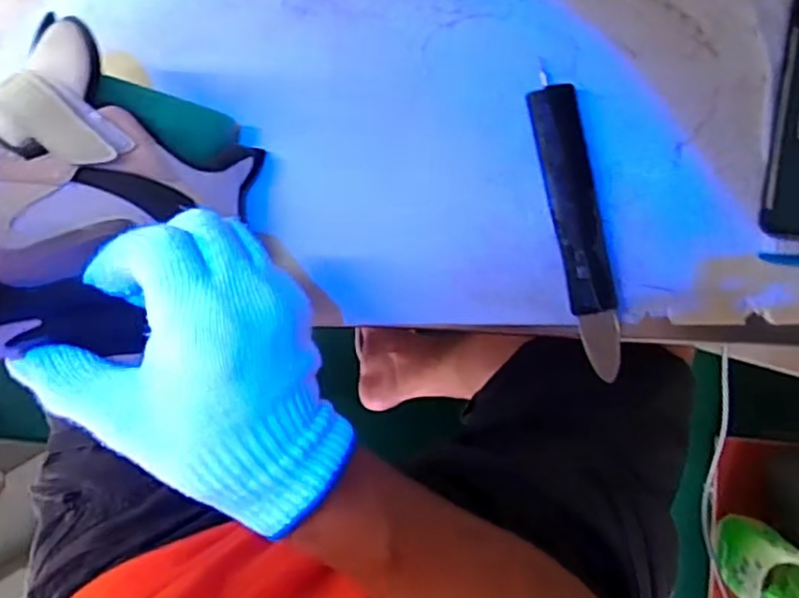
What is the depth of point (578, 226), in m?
0.370
